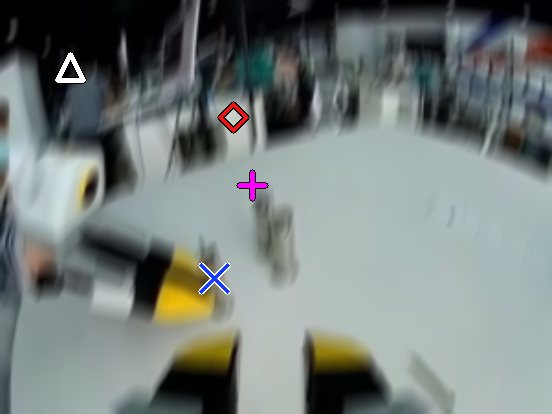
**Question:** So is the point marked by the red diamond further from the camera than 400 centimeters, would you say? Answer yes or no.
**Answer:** No

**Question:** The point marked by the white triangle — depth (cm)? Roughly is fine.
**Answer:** 304 centimeters

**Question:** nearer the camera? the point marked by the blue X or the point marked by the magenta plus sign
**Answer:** The point marked by the blue X

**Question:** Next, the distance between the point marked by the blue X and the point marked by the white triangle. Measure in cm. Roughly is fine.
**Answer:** 533 centimeters

